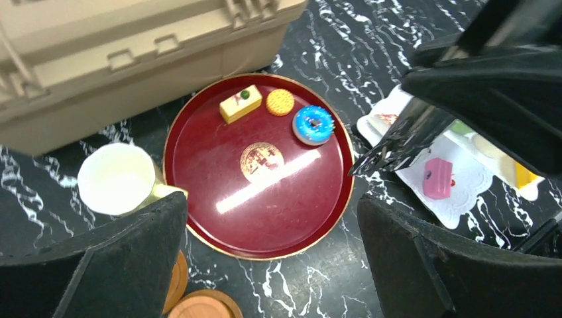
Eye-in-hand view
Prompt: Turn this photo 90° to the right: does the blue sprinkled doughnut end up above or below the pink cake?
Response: above

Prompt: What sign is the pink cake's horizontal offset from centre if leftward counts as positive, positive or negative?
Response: negative

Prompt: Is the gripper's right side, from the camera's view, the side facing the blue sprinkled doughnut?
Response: yes

